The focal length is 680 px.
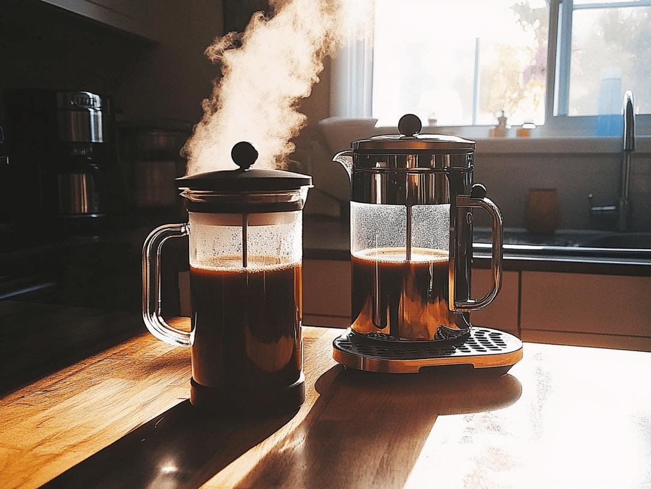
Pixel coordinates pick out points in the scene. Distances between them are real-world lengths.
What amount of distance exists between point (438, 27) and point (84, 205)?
1.61 meters

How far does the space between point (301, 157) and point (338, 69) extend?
0.38 m

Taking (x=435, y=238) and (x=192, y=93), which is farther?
(x=192, y=93)

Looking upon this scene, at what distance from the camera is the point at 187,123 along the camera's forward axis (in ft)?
8.08

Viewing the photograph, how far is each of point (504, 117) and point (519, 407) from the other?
2.00 m

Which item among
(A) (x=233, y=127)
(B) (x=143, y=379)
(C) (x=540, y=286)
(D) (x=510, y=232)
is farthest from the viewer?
(D) (x=510, y=232)

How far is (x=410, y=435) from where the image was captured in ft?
2.09

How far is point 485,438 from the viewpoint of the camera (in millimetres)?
627

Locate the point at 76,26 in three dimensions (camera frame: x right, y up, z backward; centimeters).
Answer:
(-87, 76, -237)

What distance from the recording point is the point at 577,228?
244 cm

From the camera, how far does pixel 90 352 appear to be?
3.00 ft

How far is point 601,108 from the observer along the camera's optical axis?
2511mm

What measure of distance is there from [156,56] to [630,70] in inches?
74.8

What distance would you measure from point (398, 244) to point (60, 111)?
136cm

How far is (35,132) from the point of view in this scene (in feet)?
6.17

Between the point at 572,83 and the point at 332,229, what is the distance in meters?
1.09

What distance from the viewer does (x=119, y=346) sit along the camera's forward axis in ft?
3.08

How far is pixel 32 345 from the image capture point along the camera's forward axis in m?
0.95

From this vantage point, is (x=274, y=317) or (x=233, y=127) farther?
(x=233, y=127)

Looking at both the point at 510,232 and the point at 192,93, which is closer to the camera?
the point at 510,232

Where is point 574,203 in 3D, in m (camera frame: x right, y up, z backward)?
(0.90, 0.15, -2.45)

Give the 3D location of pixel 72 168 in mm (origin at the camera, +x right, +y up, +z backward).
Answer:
(-704, 211, -1890)

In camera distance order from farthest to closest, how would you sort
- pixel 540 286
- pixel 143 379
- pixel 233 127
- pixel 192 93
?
pixel 192 93 > pixel 540 286 > pixel 233 127 > pixel 143 379
